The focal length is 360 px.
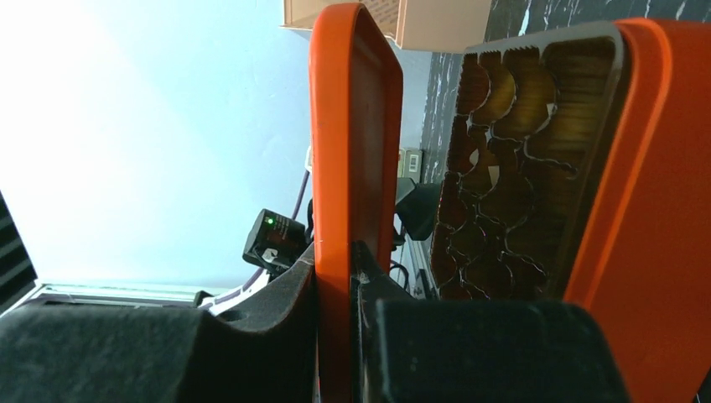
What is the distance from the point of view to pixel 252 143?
0.768 m

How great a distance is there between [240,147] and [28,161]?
489 millimetres

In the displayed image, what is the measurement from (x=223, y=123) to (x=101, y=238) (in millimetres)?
447

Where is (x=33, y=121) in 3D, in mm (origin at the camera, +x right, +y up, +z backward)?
(-684, 178, -763)

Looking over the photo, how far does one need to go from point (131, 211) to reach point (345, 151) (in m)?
0.912

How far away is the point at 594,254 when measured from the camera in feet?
0.360

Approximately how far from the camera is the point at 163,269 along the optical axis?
0.909 m

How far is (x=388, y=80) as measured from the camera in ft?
0.595

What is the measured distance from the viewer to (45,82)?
0.727 m

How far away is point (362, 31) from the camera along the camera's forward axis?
0.407ft

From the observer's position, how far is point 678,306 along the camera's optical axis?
0.113m

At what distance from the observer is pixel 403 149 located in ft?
2.349

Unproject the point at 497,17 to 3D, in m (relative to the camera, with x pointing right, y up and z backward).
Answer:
(0.138, 0.183, -0.351)

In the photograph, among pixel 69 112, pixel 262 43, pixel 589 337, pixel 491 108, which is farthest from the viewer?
pixel 69 112

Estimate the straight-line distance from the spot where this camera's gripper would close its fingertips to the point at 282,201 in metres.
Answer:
0.692

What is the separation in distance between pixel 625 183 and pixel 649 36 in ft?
0.126

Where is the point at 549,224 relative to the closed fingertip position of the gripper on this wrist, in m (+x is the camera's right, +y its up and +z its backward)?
(0.090, 0.009, -0.004)

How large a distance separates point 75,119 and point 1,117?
0.529 feet

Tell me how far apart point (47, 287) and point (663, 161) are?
3.988 feet

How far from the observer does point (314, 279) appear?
0.339ft

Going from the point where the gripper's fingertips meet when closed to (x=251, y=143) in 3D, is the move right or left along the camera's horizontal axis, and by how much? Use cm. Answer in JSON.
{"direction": "left", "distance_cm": 21.4}

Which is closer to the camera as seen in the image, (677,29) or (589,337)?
(589,337)

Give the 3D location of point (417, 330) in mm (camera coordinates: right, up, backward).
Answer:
(5, -11, -32)

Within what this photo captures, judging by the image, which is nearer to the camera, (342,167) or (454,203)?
(342,167)

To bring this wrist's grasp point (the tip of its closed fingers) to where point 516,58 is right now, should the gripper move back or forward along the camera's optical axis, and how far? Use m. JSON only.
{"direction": "forward", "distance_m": 0.020}

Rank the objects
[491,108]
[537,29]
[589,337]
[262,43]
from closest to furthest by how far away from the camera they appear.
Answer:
[589,337], [491,108], [537,29], [262,43]

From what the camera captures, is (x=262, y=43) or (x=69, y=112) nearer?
(x=262, y=43)
